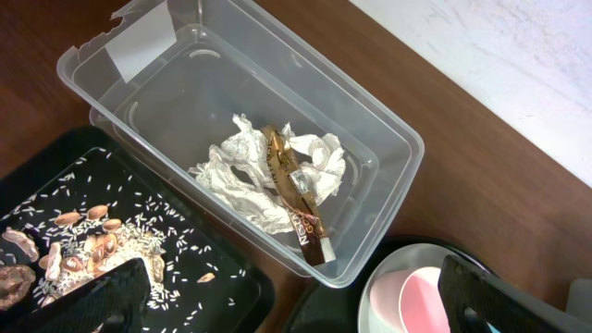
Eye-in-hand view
The along-axis distance from the fingertips to the shallow black tray at [112, 179] works out to 217 millimetres.
The side offset from the fingertips to the shallow black tray at [112, 179] works out to 202 millimetres left.
